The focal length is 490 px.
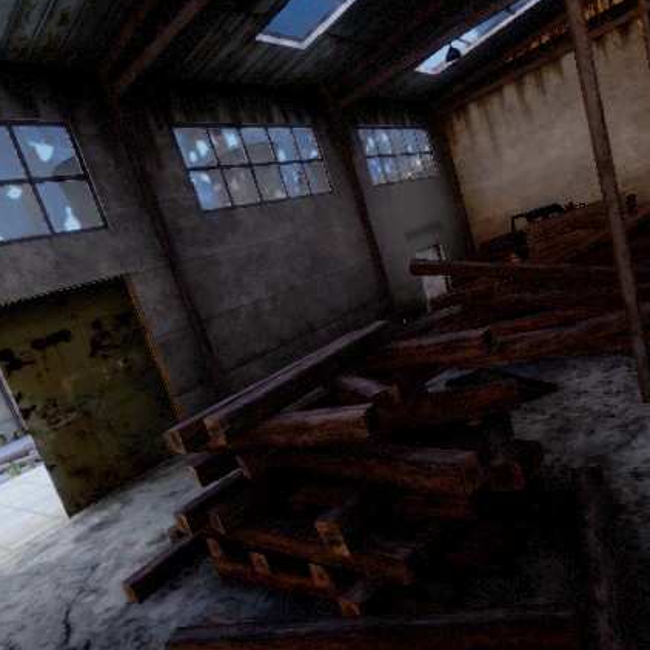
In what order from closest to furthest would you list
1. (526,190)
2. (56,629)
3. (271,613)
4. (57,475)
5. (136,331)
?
1. (271,613)
2. (56,629)
3. (57,475)
4. (136,331)
5. (526,190)

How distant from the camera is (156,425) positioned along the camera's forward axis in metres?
9.91

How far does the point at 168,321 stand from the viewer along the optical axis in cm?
1041

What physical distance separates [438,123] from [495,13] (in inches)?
375

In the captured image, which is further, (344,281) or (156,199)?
(344,281)

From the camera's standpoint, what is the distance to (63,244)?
29.5ft

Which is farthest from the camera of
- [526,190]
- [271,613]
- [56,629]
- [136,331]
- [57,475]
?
[526,190]

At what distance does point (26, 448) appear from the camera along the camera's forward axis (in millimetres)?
15997

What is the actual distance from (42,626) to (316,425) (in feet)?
13.5

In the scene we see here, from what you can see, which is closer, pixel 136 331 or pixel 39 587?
pixel 39 587

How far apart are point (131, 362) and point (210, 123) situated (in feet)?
20.9

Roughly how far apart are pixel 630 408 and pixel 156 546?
6.20m

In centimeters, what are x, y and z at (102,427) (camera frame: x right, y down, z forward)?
(-430, 199, 903)

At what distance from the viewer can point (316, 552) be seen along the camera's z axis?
12.8 ft

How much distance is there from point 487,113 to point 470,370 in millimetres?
15762

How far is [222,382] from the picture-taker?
10.9 metres

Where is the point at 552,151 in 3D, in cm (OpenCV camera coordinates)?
(875, -659, 2081)

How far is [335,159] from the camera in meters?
16.4

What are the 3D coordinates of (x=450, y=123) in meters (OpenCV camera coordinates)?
(5.26, -8.44, 22.71)

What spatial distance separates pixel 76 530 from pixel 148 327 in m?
4.20

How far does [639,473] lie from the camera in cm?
471

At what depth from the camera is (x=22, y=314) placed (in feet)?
27.5

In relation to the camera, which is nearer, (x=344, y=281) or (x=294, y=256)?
(x=294, y=256)
